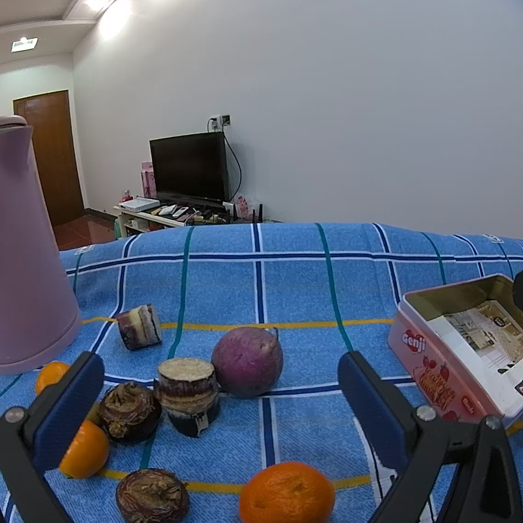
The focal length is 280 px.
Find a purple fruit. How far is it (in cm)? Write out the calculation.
Pixel: (247, 356)
Edge pixels: (212, 362), (283, 362)
Size in the image = 283 - 212 = 71 px
Actual size ≈ 4.8 cm
Depth = focal length * actual size / size in the image = 280 * 4.8 / 71 = 18.9 cm
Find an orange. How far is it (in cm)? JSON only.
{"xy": [89, 450], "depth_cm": 13.0}
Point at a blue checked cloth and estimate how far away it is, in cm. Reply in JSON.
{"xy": [242, 273], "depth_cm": 29.8}
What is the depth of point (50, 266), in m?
0.24
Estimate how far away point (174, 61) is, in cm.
169.5
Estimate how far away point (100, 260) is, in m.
0.33
